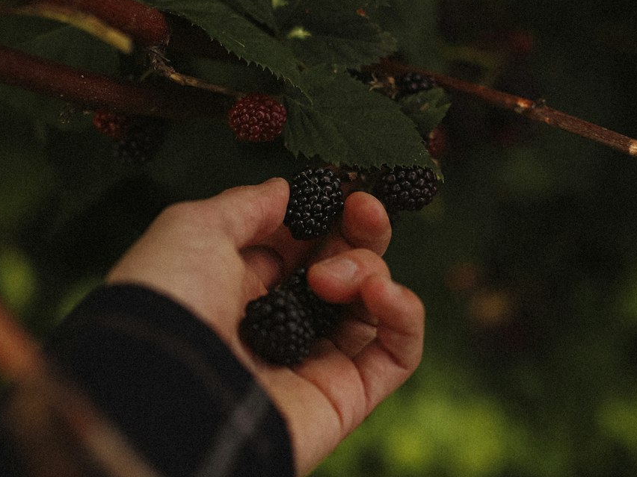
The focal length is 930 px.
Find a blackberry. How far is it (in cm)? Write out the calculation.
Pixel: (279, 328)
Edges: (259, 298), (300, 362)
Size in pixels = sqrt((300 - 259)^2 + (362 - 298)^2) = 76 px
True size: about 2.6 cm
Distance from the camera = focal length * true size / size in pixels = 930 * 2.6 / 76 = 31.8 cm
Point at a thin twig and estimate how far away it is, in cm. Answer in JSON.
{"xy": [56, 16], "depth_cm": 25.8}
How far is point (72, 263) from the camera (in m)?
0.464
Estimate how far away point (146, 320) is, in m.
0.292
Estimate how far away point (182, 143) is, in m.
0.372
